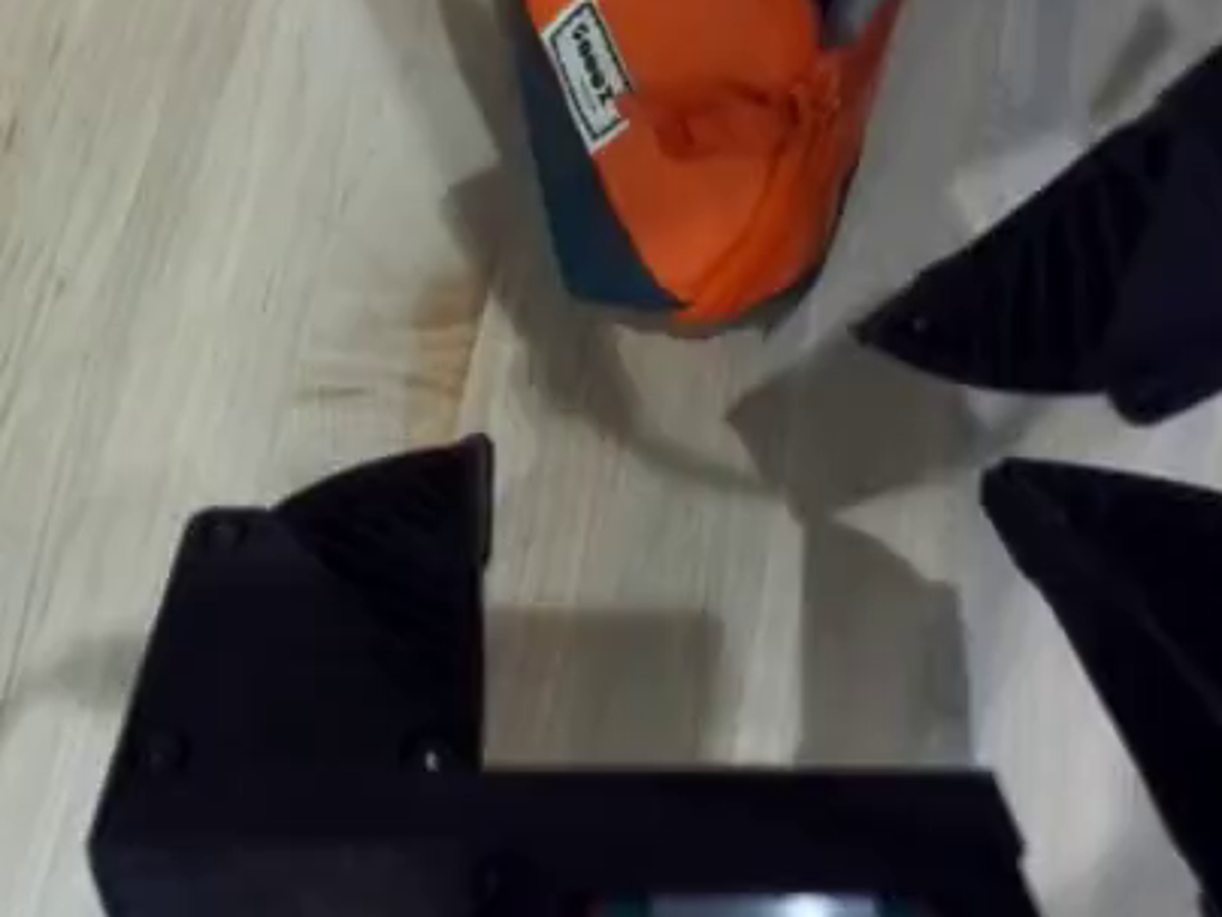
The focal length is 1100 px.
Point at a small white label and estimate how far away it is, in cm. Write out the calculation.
Position in the image: (579, 40)
Opposite edges: (564, 10), (616, 133)
Size in the image = √((616 − 564)² + (133 − 10)²) = 134 px
Actual size ≈ 3.6 cm
Distance = focal length × actual size ÷ size in the image = 1100 × 3.6 ÷ 134 = 29.6 cm
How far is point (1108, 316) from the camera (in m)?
0.17
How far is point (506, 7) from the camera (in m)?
0.34
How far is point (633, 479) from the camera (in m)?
0.31
